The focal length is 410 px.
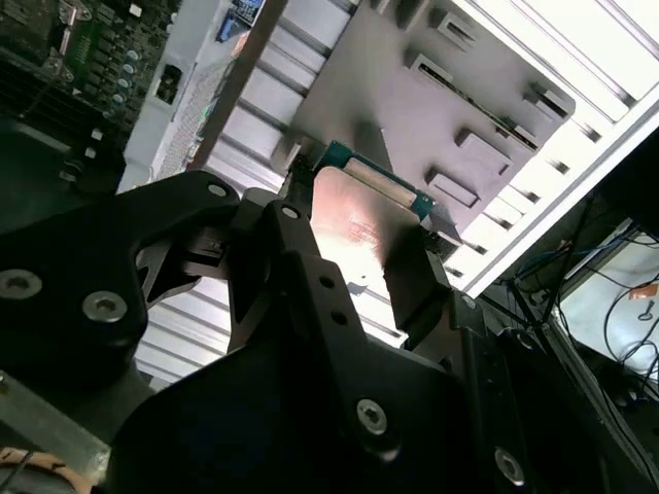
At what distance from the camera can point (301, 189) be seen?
0.417 ft

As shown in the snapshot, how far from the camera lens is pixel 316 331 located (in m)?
0.073

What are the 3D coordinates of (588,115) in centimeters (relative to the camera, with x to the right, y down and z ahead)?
(24.8, -12.3, 38.5)

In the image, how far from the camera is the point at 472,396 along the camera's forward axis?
7.9 centimetres

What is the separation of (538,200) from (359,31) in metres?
0.255

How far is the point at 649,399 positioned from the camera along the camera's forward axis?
68.21 inches

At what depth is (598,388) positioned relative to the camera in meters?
1.186

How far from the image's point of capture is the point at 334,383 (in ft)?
0.210

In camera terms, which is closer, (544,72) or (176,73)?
(176,73)

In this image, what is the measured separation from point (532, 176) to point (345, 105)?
0.208 m

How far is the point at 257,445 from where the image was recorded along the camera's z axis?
0.059 m

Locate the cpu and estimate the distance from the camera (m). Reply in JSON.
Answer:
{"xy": [354, 225], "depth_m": 0.148}

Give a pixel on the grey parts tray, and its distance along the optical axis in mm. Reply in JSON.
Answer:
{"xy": [412, 114], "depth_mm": 380}

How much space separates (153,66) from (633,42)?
415 mm

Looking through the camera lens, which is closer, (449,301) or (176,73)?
(449,301)

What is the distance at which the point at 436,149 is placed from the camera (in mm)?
398

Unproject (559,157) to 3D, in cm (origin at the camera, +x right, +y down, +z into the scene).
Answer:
(23.3, -8.8, 40.8)

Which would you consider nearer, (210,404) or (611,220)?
(210,404)

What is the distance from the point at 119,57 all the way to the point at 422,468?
389 millimetres
